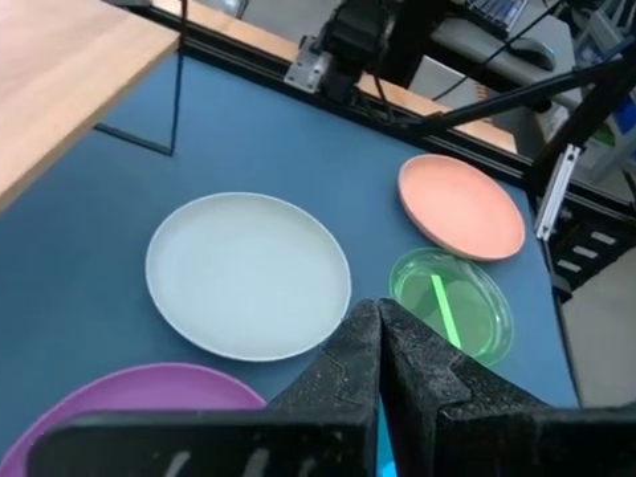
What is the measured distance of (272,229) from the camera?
1.537ft

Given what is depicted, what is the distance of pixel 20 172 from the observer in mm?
269

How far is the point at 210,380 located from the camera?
0.335 metres

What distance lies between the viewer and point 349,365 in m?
0.068

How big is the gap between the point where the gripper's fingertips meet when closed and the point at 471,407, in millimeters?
54

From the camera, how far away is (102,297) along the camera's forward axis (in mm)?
376

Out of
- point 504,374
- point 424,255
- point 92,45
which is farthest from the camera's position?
point 424,255

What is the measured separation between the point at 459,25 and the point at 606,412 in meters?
1.054

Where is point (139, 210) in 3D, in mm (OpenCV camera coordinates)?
(-179, -29, 445)

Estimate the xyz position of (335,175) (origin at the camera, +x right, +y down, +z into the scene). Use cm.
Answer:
(2.5, -8.4, 57.3)

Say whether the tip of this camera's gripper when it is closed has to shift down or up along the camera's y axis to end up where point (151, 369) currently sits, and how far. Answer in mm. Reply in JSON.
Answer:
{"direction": "down", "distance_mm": 77}

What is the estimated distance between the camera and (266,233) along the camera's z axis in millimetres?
464

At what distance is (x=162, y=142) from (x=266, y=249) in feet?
0.629

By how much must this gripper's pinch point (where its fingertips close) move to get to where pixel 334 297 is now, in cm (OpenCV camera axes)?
(0.0, 3.8, 31.8)

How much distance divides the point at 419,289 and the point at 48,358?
1.162 ft

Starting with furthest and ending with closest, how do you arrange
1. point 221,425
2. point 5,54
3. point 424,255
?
point 424,255, point 5,54, point 221,425

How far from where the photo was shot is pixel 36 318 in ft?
1.148

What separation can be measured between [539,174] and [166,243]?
0.592 m

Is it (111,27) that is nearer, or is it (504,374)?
(111,27)

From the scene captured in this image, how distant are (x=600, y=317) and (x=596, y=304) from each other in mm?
77

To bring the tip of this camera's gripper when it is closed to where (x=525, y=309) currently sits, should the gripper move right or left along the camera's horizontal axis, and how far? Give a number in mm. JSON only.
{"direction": "right", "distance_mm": 243}

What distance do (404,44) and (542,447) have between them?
3.167 ft

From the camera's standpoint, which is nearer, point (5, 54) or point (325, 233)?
point (5, 54)

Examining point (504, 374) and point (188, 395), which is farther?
point (504, 374)

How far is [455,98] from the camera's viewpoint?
916 mm

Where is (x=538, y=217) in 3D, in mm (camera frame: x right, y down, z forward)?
(349, -33, 657)

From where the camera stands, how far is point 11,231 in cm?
39.1
